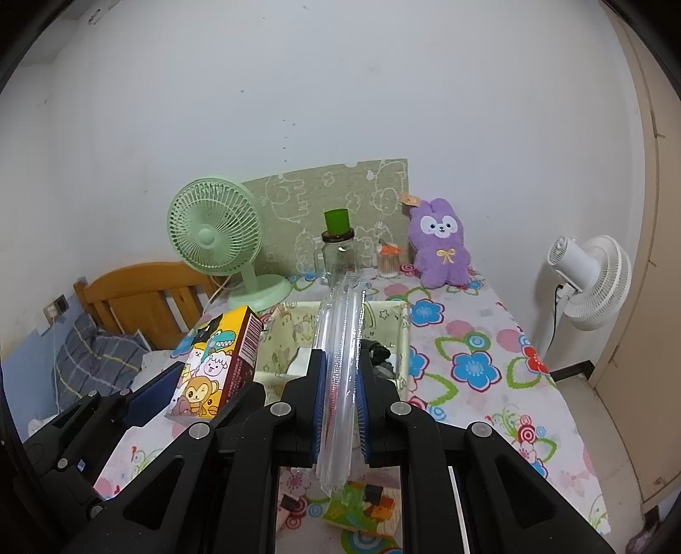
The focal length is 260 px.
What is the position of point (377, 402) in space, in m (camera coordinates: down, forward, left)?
(0.037, 0.083, -0.013)

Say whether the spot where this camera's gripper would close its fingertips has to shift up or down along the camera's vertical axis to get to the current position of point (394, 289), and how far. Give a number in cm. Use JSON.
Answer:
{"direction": "up", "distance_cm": 4.2}

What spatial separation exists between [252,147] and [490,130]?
0.627m

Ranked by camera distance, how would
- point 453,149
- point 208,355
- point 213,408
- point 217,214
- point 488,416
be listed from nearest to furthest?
point 213,408
point 208,355
point 488,416
point 217,214
point 453,149

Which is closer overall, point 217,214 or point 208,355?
point 208,355

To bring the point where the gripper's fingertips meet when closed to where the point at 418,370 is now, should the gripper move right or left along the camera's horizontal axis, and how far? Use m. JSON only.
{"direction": "right", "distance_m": 0.120}

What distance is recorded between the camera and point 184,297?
782mm

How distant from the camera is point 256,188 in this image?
2.089 ft

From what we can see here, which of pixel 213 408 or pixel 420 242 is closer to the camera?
pixel 213 408

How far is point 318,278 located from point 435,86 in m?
0.603

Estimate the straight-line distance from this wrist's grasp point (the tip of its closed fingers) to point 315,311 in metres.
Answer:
0.272

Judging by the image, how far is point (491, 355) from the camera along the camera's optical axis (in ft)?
1.192

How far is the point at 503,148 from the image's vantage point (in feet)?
1.713

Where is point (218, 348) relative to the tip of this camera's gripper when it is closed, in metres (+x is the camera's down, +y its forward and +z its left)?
(-0.005, 0.003, 0.067)

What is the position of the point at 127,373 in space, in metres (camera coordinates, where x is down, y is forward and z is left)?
(0.294, 0.690, 0.765)

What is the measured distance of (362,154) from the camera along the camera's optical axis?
1.901ft

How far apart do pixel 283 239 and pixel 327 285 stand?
18.3 centimetres

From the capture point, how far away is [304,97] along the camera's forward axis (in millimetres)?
511

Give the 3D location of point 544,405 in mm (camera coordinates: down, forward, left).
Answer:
(157, 253, -284)

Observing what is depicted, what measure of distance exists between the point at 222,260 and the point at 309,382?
47.3 centimetres

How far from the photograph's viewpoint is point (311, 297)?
617mm

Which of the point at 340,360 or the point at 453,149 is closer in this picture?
the point at 340,360

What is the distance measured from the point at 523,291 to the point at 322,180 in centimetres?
72.0

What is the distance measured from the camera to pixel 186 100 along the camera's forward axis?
498 millimetres

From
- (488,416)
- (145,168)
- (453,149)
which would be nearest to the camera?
(488,416)

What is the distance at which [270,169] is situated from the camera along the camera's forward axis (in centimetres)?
61.1

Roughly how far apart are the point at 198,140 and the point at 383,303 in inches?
26.02
